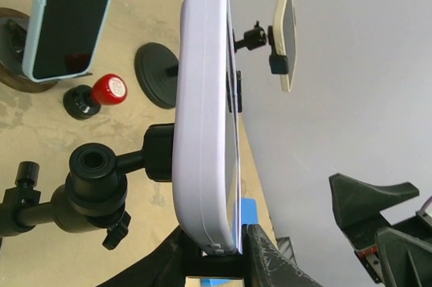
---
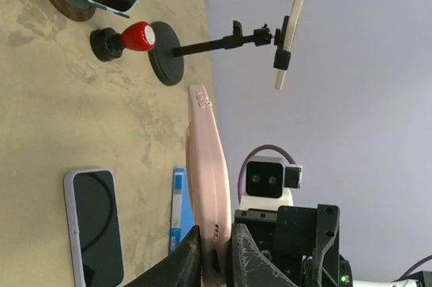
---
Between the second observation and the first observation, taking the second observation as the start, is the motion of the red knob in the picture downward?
yes

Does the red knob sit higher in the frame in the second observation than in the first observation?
yes

